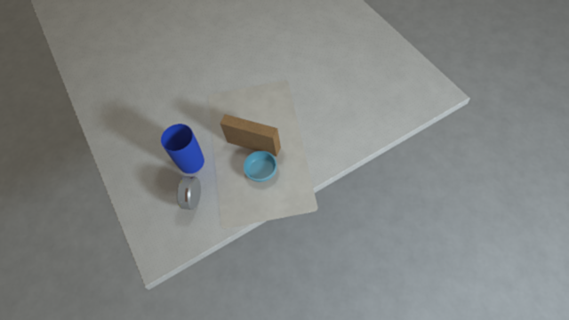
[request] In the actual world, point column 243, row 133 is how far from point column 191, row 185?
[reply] 19.2 cm
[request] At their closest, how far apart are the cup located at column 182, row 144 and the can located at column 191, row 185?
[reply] 3.1 cm
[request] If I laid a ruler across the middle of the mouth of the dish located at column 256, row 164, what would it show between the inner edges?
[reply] 8.2 cm
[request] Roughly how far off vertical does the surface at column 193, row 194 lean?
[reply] 2°
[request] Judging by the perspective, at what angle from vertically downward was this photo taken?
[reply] 30°
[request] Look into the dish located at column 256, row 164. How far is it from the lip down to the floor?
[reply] 2.3 cm
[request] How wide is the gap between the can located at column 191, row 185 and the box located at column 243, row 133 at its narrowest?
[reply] 14.5 cm
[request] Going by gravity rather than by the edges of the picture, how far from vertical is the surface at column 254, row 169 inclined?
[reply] 89°
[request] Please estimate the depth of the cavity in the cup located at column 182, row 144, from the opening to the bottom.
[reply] 12.7 cm
